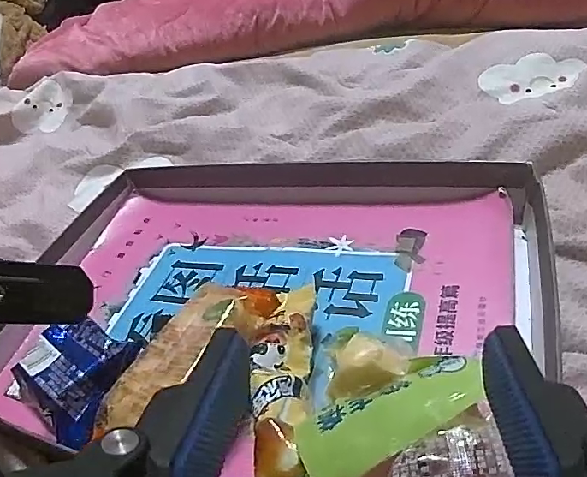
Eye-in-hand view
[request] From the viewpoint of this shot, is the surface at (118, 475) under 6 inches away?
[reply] yes
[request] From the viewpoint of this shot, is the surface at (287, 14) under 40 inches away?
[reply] yes
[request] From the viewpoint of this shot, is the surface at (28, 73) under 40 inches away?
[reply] yes
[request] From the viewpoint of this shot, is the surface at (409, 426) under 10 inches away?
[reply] yes
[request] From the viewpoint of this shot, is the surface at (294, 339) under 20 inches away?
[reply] yes
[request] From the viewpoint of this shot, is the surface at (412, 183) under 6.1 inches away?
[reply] no
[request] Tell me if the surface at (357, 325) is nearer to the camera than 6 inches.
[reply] no
